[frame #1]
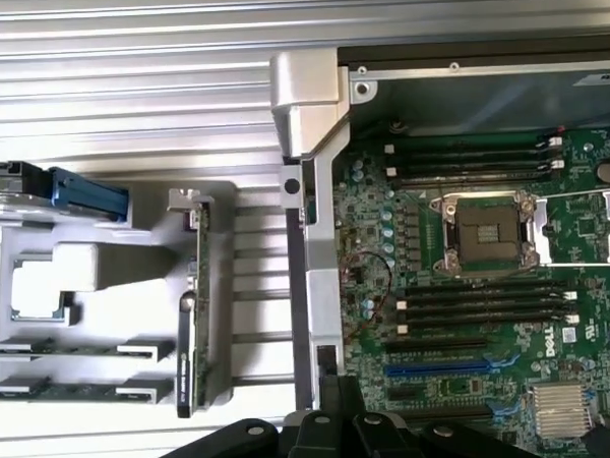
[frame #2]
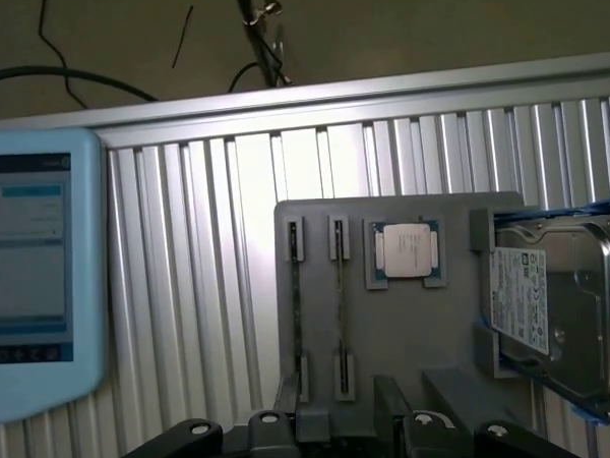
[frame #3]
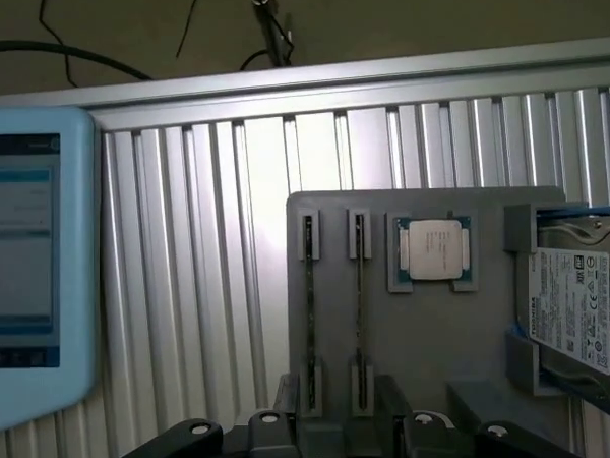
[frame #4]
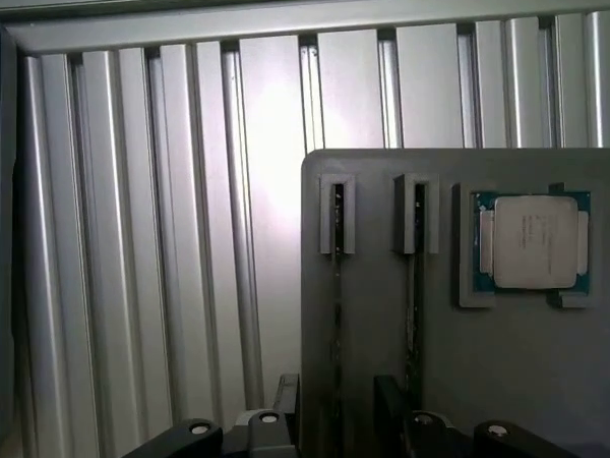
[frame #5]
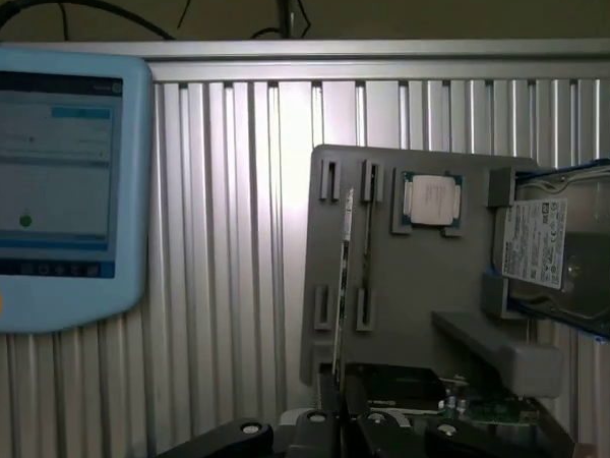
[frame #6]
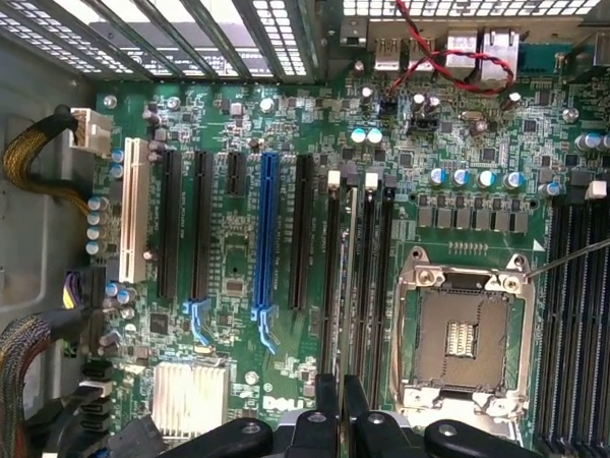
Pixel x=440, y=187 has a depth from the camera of twenty-three centimetres.
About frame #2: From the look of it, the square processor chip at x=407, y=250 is thirty-two centimetres from the camera.
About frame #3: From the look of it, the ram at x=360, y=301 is twenty-nine centimetres from the camera.
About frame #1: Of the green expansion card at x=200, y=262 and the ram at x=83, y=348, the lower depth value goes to the green expansion card.
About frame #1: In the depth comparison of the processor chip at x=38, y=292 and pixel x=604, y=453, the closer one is pixel x=604, y=453.
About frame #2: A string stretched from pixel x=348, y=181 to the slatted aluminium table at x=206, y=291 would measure fifteen centimetres.
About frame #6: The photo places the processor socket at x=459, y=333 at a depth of twenty-three centimetres.
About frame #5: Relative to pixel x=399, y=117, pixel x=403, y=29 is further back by eighty-six centimetres.
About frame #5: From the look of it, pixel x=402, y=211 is thirty-five centimetres from the camera.
